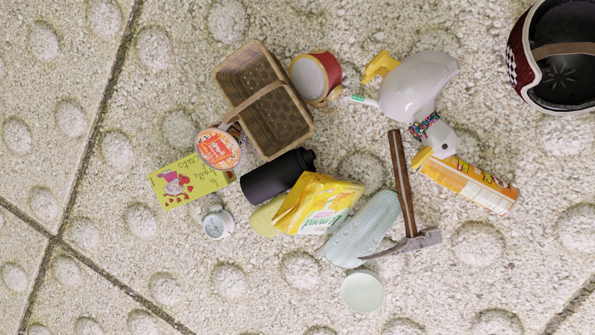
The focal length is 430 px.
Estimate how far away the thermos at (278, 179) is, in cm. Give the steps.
Opposite edges: (243, 193), (315, 156)
Real size across the line of sight ≈ 20.4 cm
Size in pixels = √((315 - 243)² + (193 - 156)²) = 81 px
Depth = focal length · real size / size in pixels = 430 · 20.4 / 81 = 108.3 cm
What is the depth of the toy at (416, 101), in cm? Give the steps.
Opposite edges: (414, 53), (414, 168)
Real size across the line of sight ≈ 25.2 cm
Size in pixels = 168 - 53 = 115 px
Depth = focal length · real size / size in pixels = 430 · 25.2 / 115 = 94.2 cm
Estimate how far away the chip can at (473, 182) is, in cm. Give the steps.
Opposite edges: (426, 159), (513, 204)
Real size across the line of sight ≈ 22.5 cm
Size in pixels = √((513 - 426)² + (204 - 159)²) = 98 px
Depth = focal length · real size / size in pixels = 430 · 22.5 / 98 = 98.7 cm
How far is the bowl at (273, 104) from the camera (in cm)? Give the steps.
Opposite edges: (277, 80), (277, 136)
Real size across the line of sight ≈ 14.2 cm
Size in pixels = 136 - 80 = 56 px
Depth = focal length · real size / size in pixels = 430 · 14.2 / 56 = 109.0 cm
